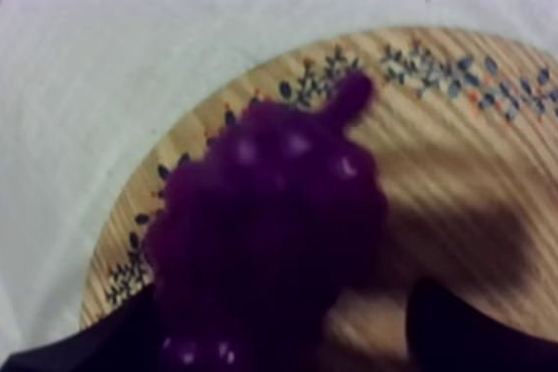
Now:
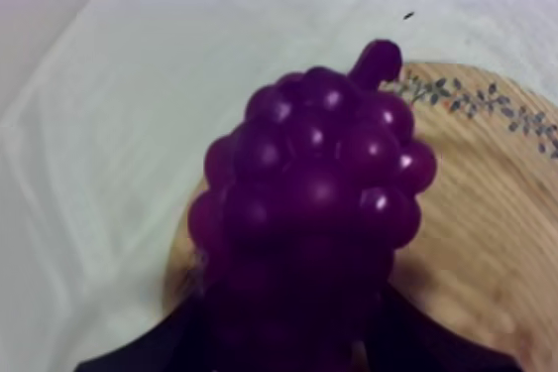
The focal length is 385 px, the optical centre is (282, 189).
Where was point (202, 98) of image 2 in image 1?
[62, 115]
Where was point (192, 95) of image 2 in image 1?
[53, 112]
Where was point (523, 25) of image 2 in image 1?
out of view
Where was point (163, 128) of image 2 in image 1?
[29, 158]
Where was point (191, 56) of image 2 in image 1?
[52, 58]
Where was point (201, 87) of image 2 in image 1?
[61, 100]
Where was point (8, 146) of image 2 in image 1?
out of view
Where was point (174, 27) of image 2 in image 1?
[38, 23]
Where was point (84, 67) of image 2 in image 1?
out of view
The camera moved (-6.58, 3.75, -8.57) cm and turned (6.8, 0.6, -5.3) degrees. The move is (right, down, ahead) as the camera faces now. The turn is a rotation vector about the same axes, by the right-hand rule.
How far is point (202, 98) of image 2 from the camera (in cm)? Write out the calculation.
In image 1: (62, 115)
Lens distortion: too large to triangulate
Depth ≈ 28.3 cm
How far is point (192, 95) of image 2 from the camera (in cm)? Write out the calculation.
In image 1: (53, 112)
Lens distortion: too large to triangulate
Depth ≈ 28.5 cm
